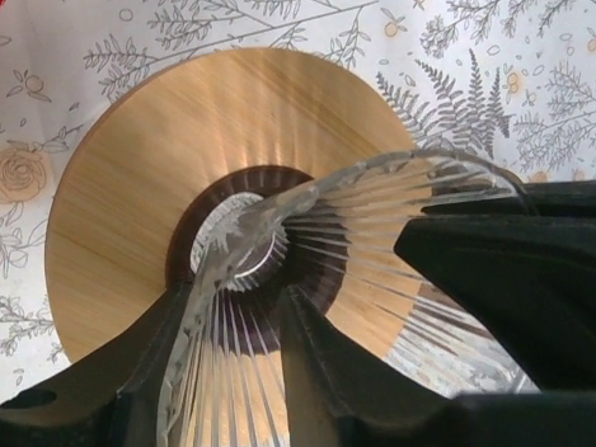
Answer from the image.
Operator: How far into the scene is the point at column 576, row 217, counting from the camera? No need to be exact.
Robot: 12 cm.
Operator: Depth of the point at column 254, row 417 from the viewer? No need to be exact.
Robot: 16 cm.
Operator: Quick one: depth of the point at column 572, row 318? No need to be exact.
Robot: 12 cm.
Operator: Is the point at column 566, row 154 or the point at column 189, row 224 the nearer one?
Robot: The point at column 189, row 224.
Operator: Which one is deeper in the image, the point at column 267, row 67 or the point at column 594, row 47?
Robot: The point at column 594, row 47.
